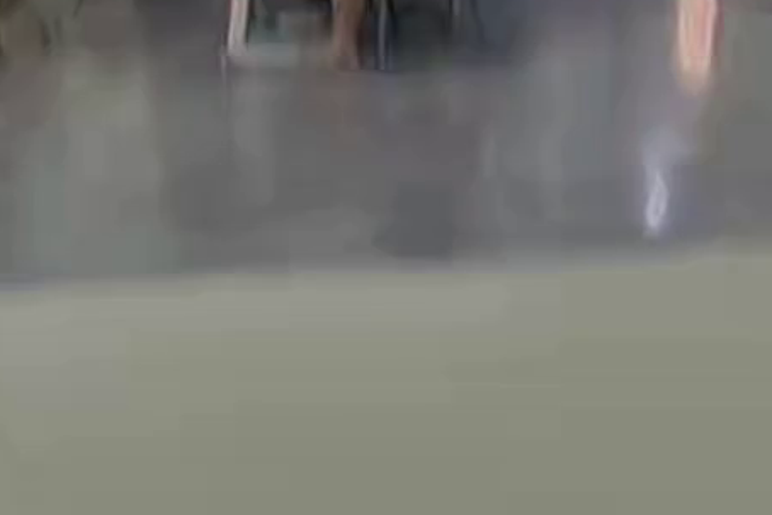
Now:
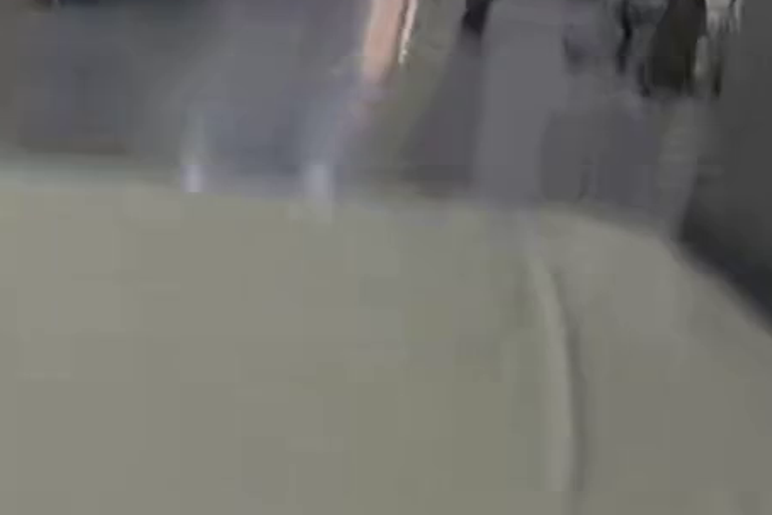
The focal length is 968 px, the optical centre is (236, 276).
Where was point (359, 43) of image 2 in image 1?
[676, 52]
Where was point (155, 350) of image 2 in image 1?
[608, 471]
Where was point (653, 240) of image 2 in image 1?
out of view
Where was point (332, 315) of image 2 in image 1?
out of view
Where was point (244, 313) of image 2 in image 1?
[687, 413]
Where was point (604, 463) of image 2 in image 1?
out of view
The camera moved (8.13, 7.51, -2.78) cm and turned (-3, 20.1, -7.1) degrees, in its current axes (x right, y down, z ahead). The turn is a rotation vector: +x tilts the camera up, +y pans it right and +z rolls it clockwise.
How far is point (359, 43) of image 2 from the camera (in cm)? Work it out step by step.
Same point in image 1: (676, 52)
Lens distortion: too large to triangulate
Estimated depth ≈ 443.3 cm
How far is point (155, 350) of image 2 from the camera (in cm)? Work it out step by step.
Same point in image 1: (608, 471)
Lens distortion: too large to triangulate
Estimated depth ≈ 86.5 cm
